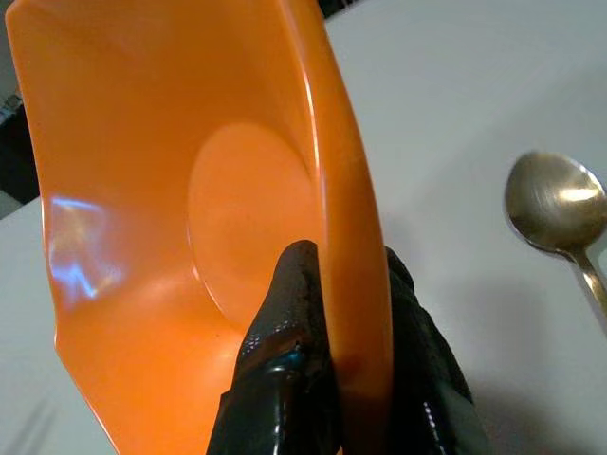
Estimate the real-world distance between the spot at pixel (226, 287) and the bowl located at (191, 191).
about 4.6 cm
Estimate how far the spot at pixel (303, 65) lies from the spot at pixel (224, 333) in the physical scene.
about 14.3 cm
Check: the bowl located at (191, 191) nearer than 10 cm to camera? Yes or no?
no
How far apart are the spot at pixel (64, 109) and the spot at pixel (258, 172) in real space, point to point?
about 9.3 cm
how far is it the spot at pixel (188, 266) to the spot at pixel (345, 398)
about 13.9 cm
